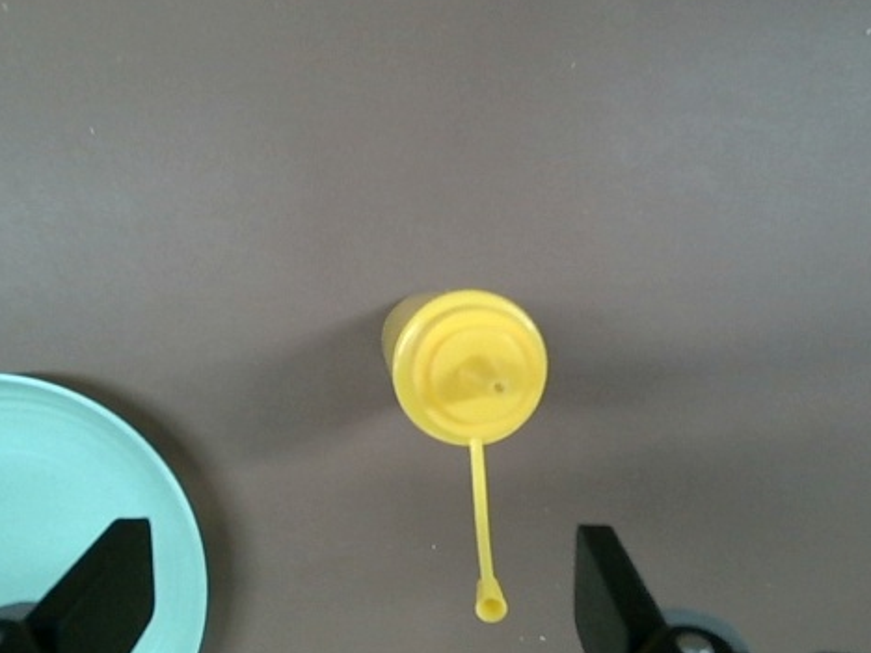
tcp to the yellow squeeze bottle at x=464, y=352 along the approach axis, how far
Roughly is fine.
5 centimetres
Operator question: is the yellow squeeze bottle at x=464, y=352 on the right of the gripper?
yes
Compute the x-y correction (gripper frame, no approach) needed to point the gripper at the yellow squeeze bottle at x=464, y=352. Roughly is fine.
right: 3 centimetres, up: 3 centimetres
